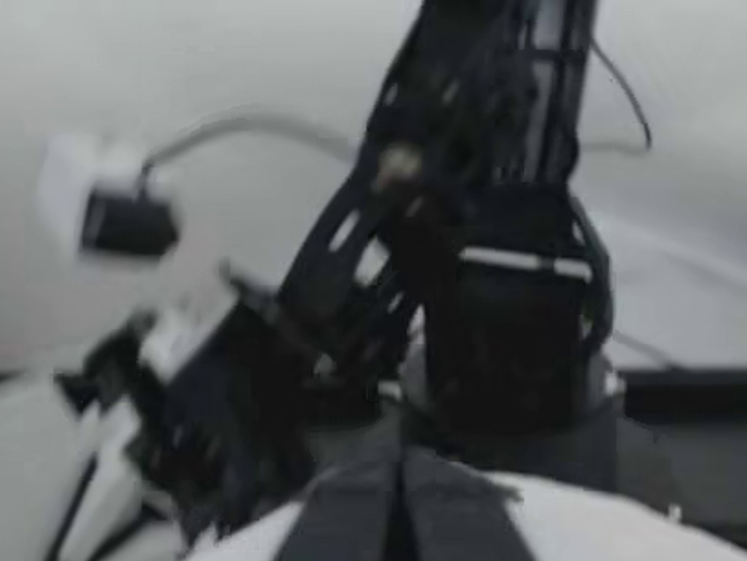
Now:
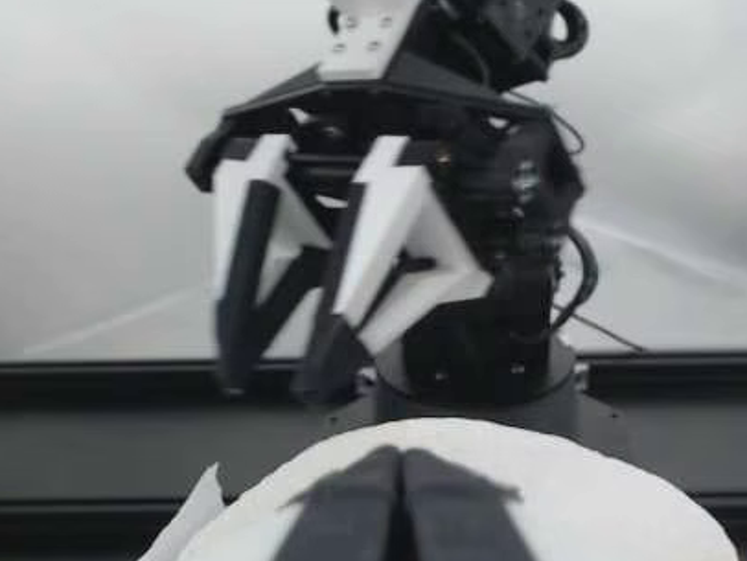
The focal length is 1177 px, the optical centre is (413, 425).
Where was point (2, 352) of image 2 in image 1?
[8, 364]
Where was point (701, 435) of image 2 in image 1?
[745, 461]
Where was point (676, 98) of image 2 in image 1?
[721, 100]
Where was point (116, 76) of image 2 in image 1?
[126, 76]
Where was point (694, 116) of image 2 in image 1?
[740, 119]
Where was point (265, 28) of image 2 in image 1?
[284, 25]
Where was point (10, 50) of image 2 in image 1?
[14, 48]
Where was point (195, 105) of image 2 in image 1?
[210, 107]
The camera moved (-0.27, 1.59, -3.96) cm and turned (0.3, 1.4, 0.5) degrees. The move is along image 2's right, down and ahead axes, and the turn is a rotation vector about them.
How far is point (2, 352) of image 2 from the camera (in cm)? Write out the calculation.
Same point in image 1: (8, 364)
Lens distortion: small
Corrected for the turn = (8, 364) rotated by (-0.3, -1.4, -0.5) degrees = (-25, 373)
Parallax in x = -25 - 2 = -27 px
Pixels from centre = -25 - 413 = -438 px
Depth = (focal length · move right - pixels from centre · move ahead) / parallax = (1177 · (-0.27) - (-438) · (-3.96)) / (-27) = (-317.79 - 1734.48) / (-27) = -2052.27 / (-27) = 76.0 cm
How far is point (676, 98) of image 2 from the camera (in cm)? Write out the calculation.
Same point in image 1: (721, 100)
Lens distortion: small
Corrected for the turn = (721, 100) rotated by (-0.3, -1.4, -0.5) degrees = (687, 106)
Parallax in x = 687 - 676 = 11 px
Pixels from centre = 687 - 413 = 274 px
Depth = (focal length · move right - pixels from centre · move ahead) / parallax = (1177 · (-0.27) - 274 · (-3.96)) / 11 = (-317.79 - (-1085.04)) / 11 = 767.25 / 11 = 69.8 cm
